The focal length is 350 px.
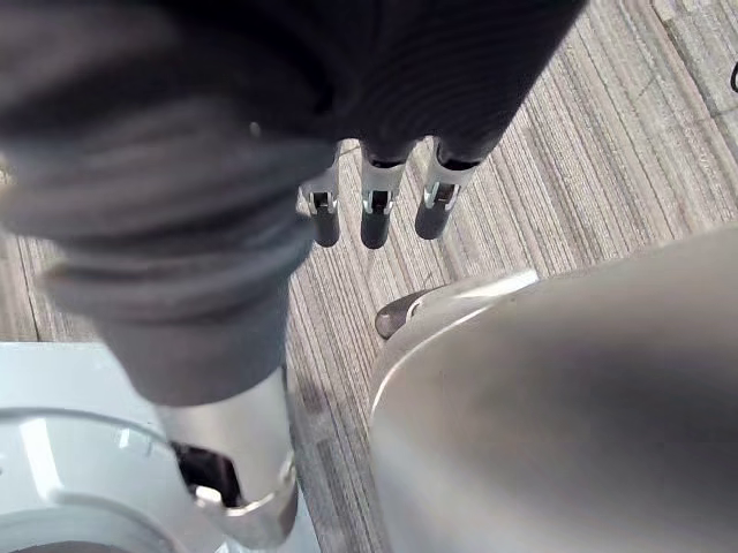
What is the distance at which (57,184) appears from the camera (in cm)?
4.3

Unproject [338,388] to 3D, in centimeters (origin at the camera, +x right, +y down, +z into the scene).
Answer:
(-3.9, 17.1, 59.7)

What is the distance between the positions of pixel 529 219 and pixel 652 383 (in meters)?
0.556

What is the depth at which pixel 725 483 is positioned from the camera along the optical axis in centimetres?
7.0

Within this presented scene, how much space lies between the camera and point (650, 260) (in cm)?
11.9

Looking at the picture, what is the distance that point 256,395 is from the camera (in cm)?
6.5

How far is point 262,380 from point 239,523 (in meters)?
0.034

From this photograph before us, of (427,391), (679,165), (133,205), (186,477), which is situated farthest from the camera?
(679,165)

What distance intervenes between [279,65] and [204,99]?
0.037 ft

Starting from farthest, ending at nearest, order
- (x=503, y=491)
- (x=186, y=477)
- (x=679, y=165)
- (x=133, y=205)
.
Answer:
(x=679, y=165) → (x=503, y=491) → (x=186, y=477) → (x=133, y=205)

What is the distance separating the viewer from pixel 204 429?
62 mm

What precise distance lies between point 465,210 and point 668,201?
31.4 cm

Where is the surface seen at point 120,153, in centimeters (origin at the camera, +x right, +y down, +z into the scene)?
(-3.0, -1.7, 4.2)

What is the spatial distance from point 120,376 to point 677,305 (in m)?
0.428

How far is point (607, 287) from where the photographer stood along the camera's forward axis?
115 millimetres

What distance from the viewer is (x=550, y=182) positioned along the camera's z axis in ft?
1.931

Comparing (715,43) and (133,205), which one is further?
(715,43)

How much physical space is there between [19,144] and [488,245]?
60.8 centimetres

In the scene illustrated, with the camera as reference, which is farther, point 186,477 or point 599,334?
point 599,334

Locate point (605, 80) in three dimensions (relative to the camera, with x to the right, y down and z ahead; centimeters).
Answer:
(42.3, -36.4, 59.4)

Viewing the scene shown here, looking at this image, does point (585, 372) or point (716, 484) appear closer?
point (716, 484)

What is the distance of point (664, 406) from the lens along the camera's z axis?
84mm

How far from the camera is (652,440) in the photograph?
0.082 meters
